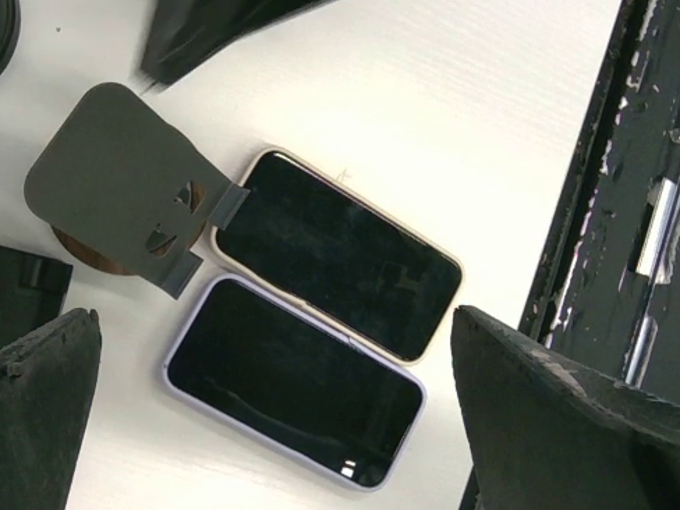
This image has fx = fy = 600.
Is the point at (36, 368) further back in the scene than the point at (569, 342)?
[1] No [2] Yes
[1] No
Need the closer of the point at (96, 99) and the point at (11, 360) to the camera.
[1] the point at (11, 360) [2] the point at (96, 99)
[1] the point at (11, 360)
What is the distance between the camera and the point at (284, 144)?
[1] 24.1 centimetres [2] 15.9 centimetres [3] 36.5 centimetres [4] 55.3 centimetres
[3] 36.5 centimetres
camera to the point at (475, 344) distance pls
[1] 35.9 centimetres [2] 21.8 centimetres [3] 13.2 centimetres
[3] 13.2 centimetres
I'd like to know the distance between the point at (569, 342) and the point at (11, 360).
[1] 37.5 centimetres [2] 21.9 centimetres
[1] 37.5 centimetres
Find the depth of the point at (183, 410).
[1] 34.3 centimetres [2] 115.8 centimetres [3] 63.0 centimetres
[1] 34.3 centimetres
